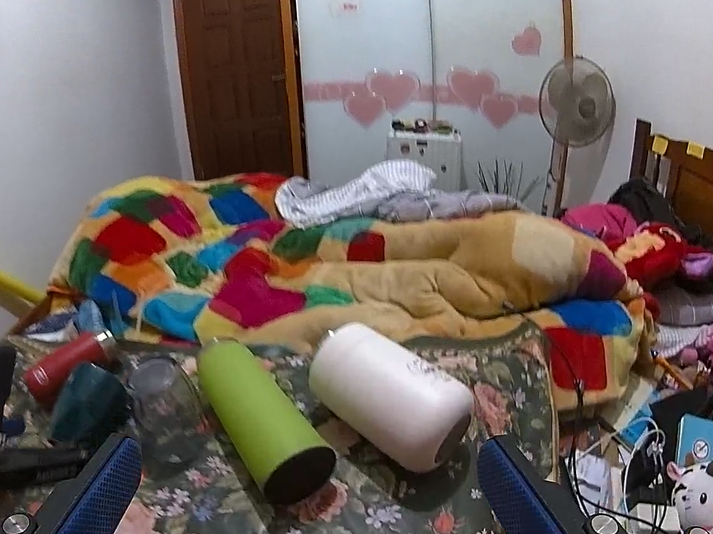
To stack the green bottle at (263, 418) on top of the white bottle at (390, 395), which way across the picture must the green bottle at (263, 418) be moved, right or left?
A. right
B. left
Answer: A.
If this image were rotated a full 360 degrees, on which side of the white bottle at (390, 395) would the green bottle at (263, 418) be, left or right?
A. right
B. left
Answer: B.
